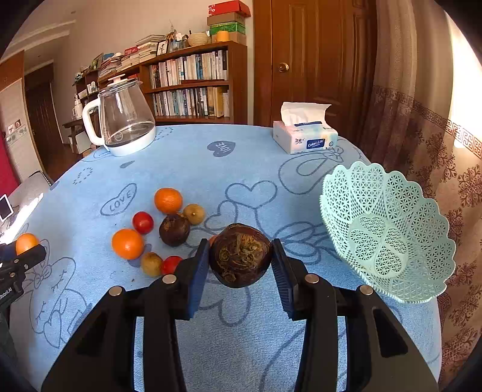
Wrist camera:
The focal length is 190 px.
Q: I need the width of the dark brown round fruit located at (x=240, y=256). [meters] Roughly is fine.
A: 0.04 m wide.
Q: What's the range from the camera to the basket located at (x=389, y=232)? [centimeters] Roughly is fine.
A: Roughly 20 cm.
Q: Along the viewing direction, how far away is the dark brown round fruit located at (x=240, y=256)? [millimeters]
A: That's 103 mm.
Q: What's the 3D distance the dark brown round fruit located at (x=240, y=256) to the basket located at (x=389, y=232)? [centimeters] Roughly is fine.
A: Around 23 cm, point to point.
